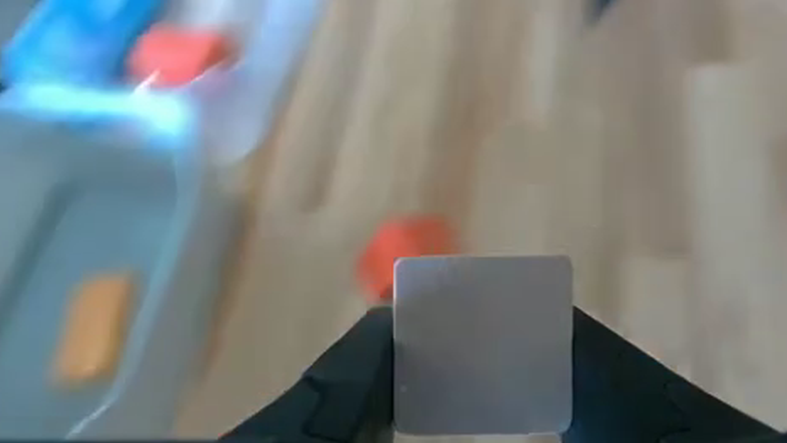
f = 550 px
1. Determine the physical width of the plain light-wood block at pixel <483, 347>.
Somewhere near 29mm.
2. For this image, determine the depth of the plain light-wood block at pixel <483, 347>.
Somewhere near 87mm.
